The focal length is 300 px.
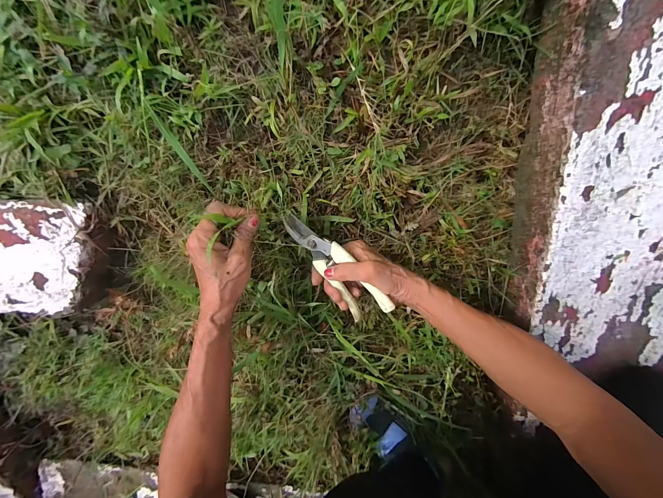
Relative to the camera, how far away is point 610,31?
8.64 inches

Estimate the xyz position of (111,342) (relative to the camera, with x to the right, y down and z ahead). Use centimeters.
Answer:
(-35.3, 15.0, 48.3)

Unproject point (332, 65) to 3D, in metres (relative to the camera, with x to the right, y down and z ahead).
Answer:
(0.001, -0.200, 0.329)

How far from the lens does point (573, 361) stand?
1.246 feet

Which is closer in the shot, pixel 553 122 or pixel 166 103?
pixel 553 122

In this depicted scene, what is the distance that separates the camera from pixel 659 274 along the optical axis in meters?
0.32

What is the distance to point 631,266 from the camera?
0.31 m

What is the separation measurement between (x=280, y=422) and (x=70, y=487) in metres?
0.46

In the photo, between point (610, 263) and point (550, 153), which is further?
point (610, 263)

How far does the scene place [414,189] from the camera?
37.4 centimetres

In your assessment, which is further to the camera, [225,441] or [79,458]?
[79,458]

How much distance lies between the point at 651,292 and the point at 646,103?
0.703 feet

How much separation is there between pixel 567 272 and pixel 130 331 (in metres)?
0.61

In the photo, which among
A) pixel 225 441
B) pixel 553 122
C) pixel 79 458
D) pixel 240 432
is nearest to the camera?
pixel 553 122

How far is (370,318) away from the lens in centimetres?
44.0

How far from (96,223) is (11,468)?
57.4 centimetres

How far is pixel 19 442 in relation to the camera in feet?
1.83

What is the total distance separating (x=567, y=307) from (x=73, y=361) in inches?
28.82

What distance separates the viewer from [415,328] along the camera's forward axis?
449mm

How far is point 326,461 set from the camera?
48.2 cm

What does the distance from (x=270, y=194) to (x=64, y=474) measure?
697 millimetres

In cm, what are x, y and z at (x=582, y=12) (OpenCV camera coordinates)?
(19.0, -17.8, 22.7)

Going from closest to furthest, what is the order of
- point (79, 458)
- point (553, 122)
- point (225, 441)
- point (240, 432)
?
1. point (553, 122)
2. point (225, 441)
3. point (240, 432)
4. point (79, 458)
